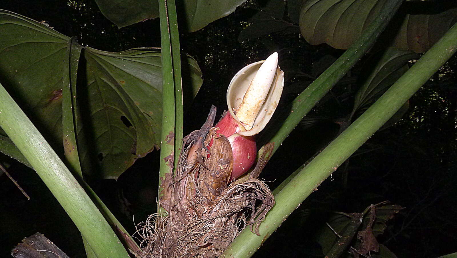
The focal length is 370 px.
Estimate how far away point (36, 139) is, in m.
0.34
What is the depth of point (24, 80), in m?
0.65
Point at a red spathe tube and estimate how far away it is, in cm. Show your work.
Position in the image: (238, 145)
Edge pixels: (227, 113), (246, 171)
Size in pixels = sqrt((246 - 227)^2 + (171 - 113)^2) = 61 px
Physical size: about 7.2 cm
Depth = focal length * physical size / size in pixels = 370 * 7.2 / 61 = 43.7 cm
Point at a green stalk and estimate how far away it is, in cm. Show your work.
Position in the image: (72, 140)
Edge pixels: (69, 40), (92, 255)
Size in pixels = sqrt((92 - 69)^2 + (255 - 40)^2) = 216 px
Physical size: about 27.2 cm
Depth = focal length * physical size / size in pixels = 370 * 27.2 / 216 = 46.6 cm
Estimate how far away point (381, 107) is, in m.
0.41
